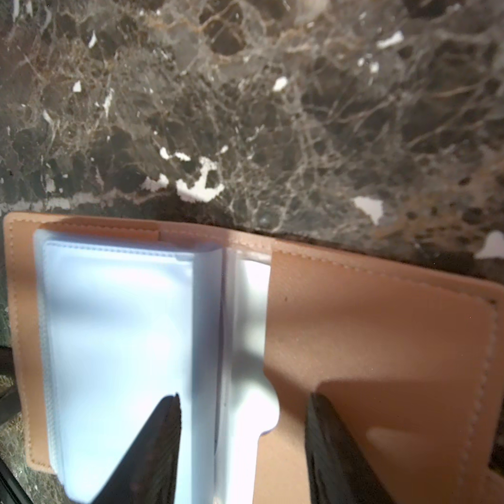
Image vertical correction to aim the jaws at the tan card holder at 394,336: Up
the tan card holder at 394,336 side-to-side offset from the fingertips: 0.038 m to the right
